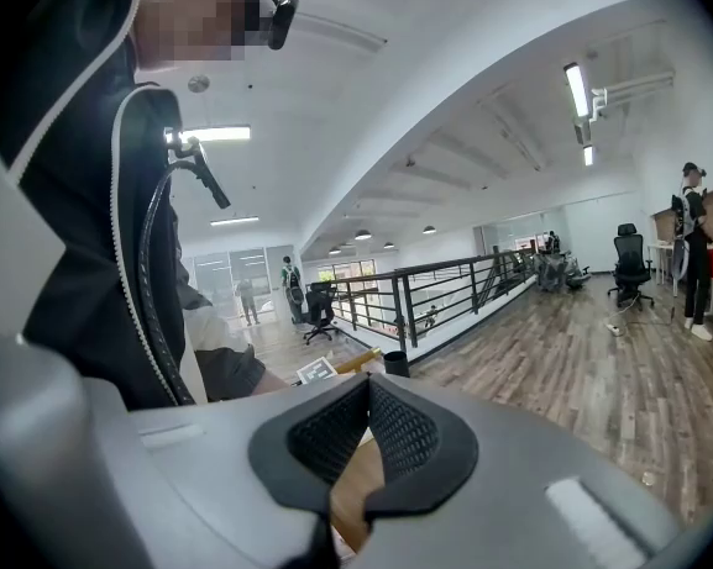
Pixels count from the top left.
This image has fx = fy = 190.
Is the spot at (334,337) more remote from the camera than the spot at (440,368)? Answer in JSON. -> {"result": true}
What depth would a depth sensor at the camera report for the spot at (386,119) in m? Answer in JSON. -> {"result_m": 1.45}
Depth reading at the spot at (265,224) in m? Answer in JSON. -> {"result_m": 5.23}
distance from camera to the spot at (351,347) in m? Answer in JSON. -> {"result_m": 2.64}
